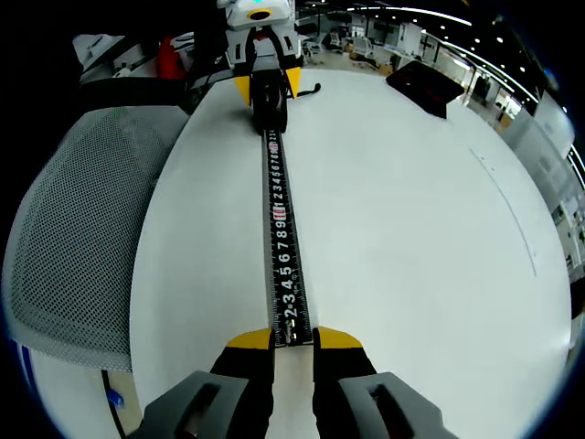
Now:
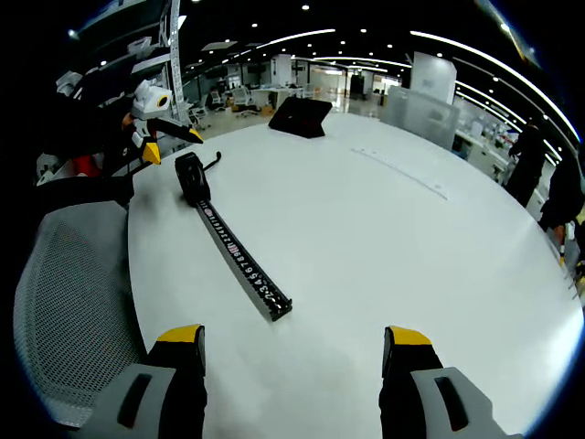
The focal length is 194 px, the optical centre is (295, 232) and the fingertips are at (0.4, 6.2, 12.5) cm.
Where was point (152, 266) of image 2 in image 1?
[180, 192]
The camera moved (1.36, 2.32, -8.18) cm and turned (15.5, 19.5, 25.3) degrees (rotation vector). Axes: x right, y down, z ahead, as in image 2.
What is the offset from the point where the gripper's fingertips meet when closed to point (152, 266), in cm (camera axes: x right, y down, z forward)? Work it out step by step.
In image 1: (180, 192)
Lens distortion: too large to triangulate
Estimated depth ~ 21.4 cm
Right of the camera ~ -19.9 cm
Down from the camera ~ 4.7 cm
Offset = (right, down, depth) - fingertips = (-19.9, 4.7, 21.4) - (0.4, 6.2, 12.5) = (-20.3, -1.5, 8.9) cm
If I closed now, would that point be between the fingertips? no
